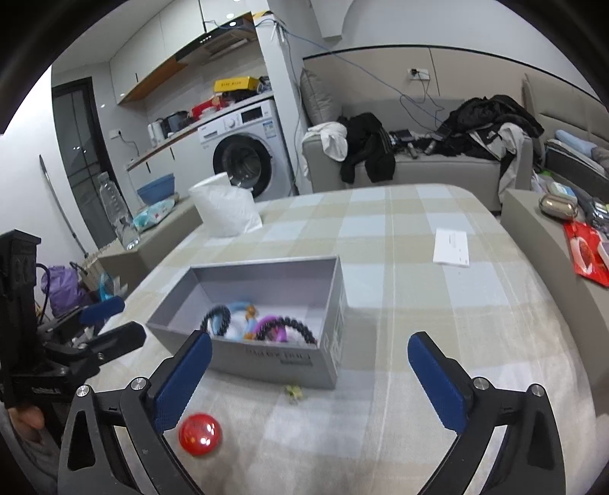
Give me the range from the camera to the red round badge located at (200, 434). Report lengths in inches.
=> It's 5.5 inches away.
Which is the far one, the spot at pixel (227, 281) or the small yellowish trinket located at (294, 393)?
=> The spot at pixel (227, 281).
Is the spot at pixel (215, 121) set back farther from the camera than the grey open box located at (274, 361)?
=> yes
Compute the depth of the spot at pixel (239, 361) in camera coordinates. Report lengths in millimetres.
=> Its depth is about 169 millimetres.
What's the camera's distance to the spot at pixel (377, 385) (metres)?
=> Roughly 0.164 metres from the viewpoint.
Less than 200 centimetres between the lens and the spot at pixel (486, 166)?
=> yes
